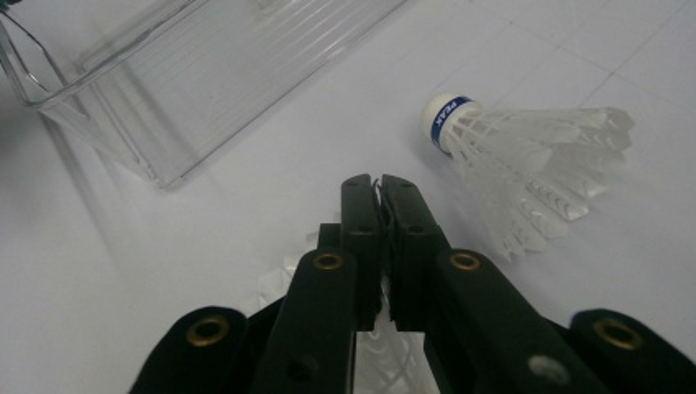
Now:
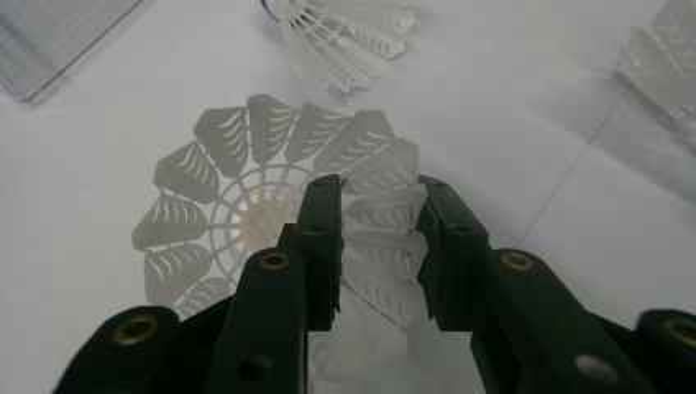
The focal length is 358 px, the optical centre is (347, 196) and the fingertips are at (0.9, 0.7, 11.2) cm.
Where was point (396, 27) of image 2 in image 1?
[581, 188]
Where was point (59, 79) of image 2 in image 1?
[197, 168]
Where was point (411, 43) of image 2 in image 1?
[594, 206]
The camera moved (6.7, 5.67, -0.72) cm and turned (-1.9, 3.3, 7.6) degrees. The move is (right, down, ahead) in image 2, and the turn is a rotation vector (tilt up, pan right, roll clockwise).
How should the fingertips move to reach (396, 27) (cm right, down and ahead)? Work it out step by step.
Same point in image 1: (581, 188)
Lens distortion: small
With the camera's turn undone = (581, 188) rotated by (1.9, -3.3, -7.6) degrees = (549, 148)
Disparity in x = 549 - 396 = 153 px
Pixels from centre = 549 - 347 = 202 px
Depth = (focal length × move right - pixels from centre × move ahead) / disparity = (358 × 6.7 - 202 × (-0.72)) / 153 = (2398.6 - (-145.44)) / 153 = 2544.04 / 153 = 16.6 cm
Right of the camera = (x - centre x) × depth / focal length = (396 - 347) × 16.6 / 358 = 2.3 cm
Down from the camera = (y - centre y) × depth / focal length = (27 - 196) × 16.6 / 358 = -7.8 cm
Offset = (right, down, depth) - fingertips = (2.3, -7.8, 16.6) - (0.9, 0.7, 11.2) = (1.4, -8.5, 5.4) cm
Between the fingers? no
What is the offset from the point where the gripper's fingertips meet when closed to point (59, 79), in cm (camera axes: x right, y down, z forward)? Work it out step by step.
Same point in image 1: (197, 168)
Lens distortion: small
With the camera's turn undone = (197, 168) rotated by (1.9, -3.3, -7.6) degrees = (169, 177)
Disparity in x = 169 - 59 = 110 px
Pixels from centre = 169 - 347 = -178 px
Depth = (focal length × move right - pixels from centre × move ahead) / disparity = (358 × 6.7 - (-178) × (-0.72)) / 110 = (2398.6 - 128.16) / 110 = 2270.44 / 110 = 20.6 cm
Right of the camera = (x - centre x) × depth / focal length = (59 - 347) × 20.6 / 358 = -16.6 cm
Down from the camera = (y - centre y) × depth / focal length = (79 - 196) × 20.6 / 358 = -6.7 cm
Offset = (right, down, depth) - fingertips = (-16.6, -6.7, 20.6) - (0.9, 0.7, 11.2) = (-17.5, -7.4, 9.4) cm
Between the fingers? no
